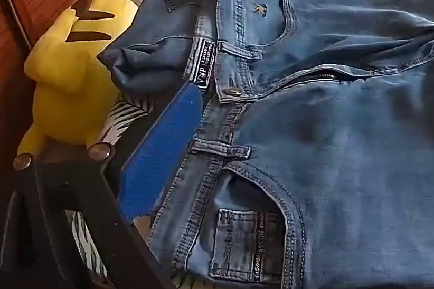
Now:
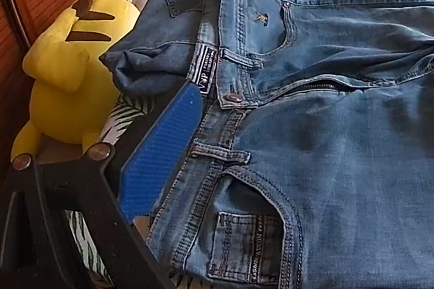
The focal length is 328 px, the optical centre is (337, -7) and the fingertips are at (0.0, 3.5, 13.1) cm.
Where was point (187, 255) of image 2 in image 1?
[188, 255]
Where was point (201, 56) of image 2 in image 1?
[199, 50]
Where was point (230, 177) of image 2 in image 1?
[230, 173]
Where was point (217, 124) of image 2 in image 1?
[216, 118]
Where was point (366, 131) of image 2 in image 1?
[369, 122]
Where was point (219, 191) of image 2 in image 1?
[219, 188]
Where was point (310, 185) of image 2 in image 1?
[312, 180]
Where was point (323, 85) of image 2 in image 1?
[324, 75]
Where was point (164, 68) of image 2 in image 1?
[162, 64]
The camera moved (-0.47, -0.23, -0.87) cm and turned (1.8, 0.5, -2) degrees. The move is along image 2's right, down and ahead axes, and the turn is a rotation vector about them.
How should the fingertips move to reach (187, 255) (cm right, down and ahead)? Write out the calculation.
In image 1: (188, 255)
Lens distortion: too large to triangulate
Estimated depth ≈ 16.1 cm
Right of the camera ≈ -10.9 cm
Down from the camera ≈ 19.1 cm
Offset = (right, down, depth) - fingertips = (-10.9, 19.1, 16.1) - (0.0, 3.5, 13.1) = (-10.9, 15.6, 3.0) cm
Would the fingertips close on that exact spot? no
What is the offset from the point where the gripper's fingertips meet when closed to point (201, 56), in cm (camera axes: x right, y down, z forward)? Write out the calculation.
In image 1: (199, 50)
Lens distortion: too large to triangulate
Estimated depth ≈ 33.1 cm
Right of the camera ≈ -14.8 cm
Down from the camera ≈ 6.8 cm
Offset = (right, down, depth) - fingertips = (-14.8, 6.8, 33.1) - (0.0, 3.5, 13.1) = (-14.8, 3.3, 20.0) cm
Would the fingertips close on that exact spot? no
